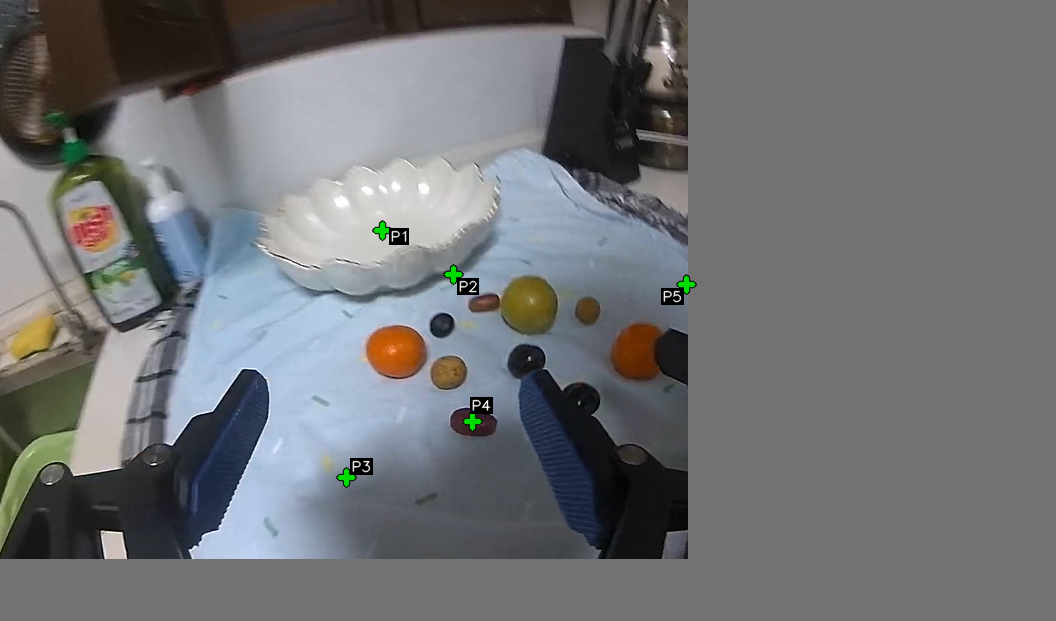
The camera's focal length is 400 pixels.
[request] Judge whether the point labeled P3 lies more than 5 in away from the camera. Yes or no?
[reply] Yes
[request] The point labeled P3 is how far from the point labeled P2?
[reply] ~9.6 in
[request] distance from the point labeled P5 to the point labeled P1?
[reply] ~14.9 in
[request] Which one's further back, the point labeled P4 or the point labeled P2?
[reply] The point labeled P2
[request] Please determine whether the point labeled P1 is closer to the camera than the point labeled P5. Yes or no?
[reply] No
